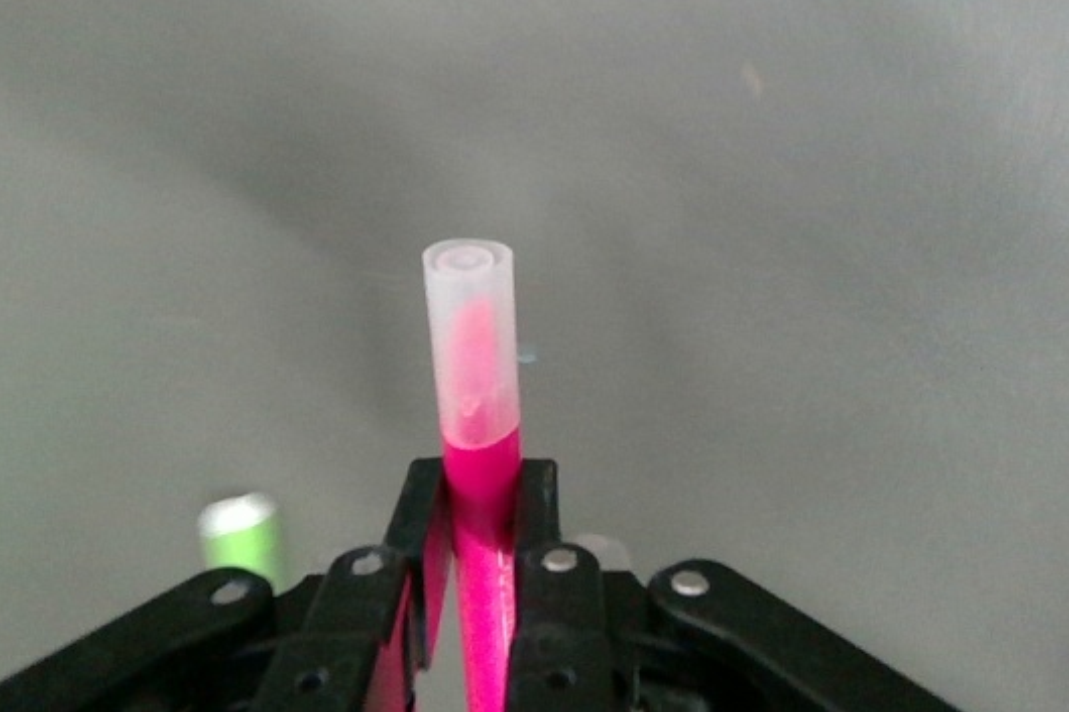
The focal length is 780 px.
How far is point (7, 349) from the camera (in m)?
0.288
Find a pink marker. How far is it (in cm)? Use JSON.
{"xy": [468, 271], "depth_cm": 13.5}
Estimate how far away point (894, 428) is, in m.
0.240
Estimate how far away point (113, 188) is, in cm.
24.5
